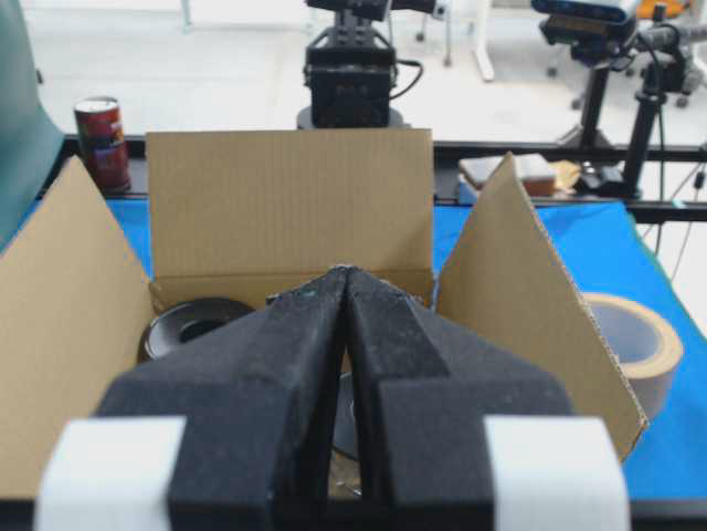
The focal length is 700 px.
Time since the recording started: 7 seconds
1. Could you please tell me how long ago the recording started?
7 seconds ago
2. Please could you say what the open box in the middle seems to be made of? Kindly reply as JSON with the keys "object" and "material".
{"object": "open box", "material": "cardboard"}
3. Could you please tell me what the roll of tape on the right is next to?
The roll of tape is next to the right-hand flap of the open cardboard box.
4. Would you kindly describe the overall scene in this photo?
Two dark gripper fingers with white patches reach towards an open container with some dark round items inside. It sits on a bright blue surface with a few other items around it. Behind it are dark metal bars, some mounted equipment and a pale floor.
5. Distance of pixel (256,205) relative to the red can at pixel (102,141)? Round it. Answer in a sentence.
Pixel (256,205) lies at a distance from the red can at pixel (102,141) of about 29 cm.
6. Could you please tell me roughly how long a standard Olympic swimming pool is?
A standard Olympic swimming pool is 50 metres long.
